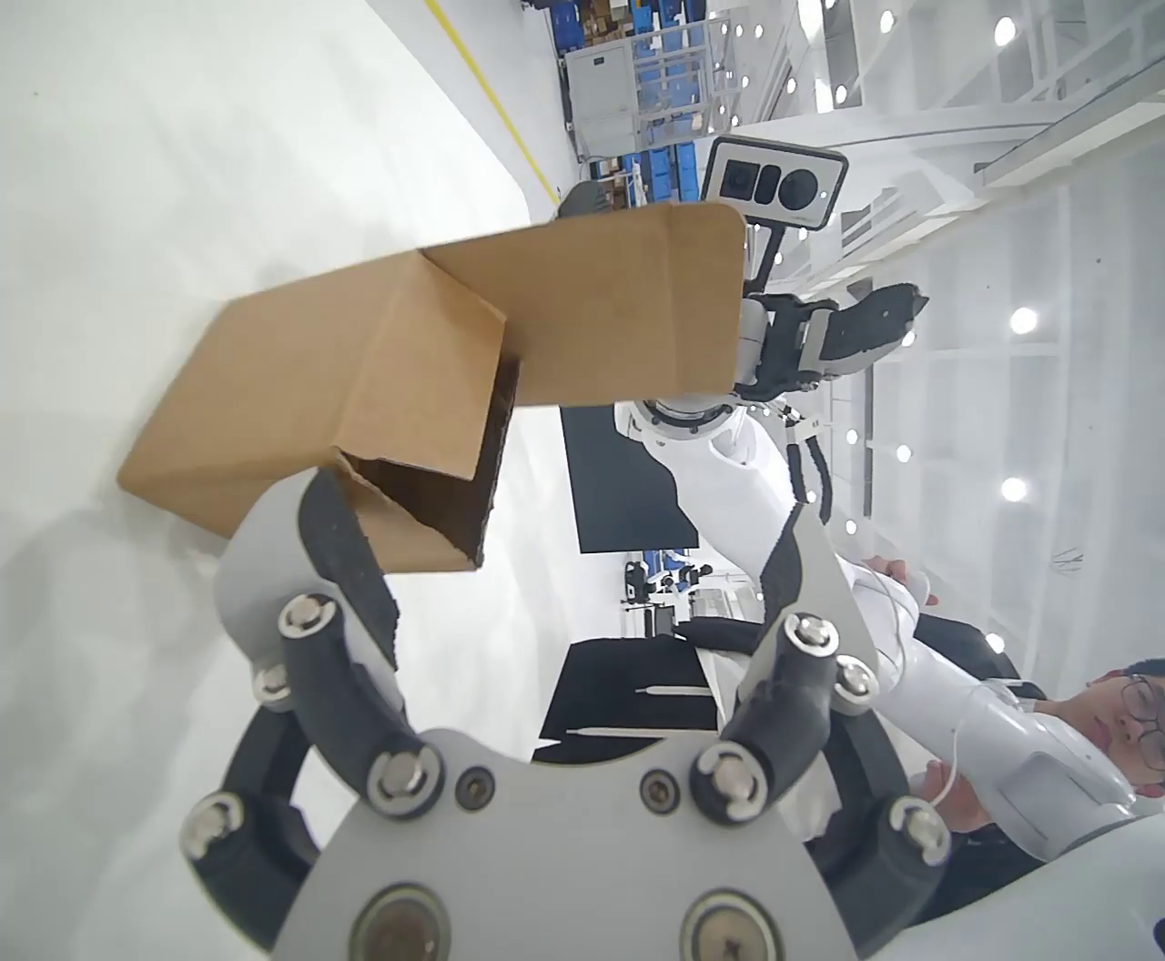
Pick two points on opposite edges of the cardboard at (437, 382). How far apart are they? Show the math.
Actual size ≈ 10.5 cm
Endpoints: (410, 251), (475, 567)
Apparent size = √((475 − 410)² + (567 − 251)²) = 323 px
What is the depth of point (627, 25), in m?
4.700
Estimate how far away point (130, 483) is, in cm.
11.7
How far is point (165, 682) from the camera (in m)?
0.124
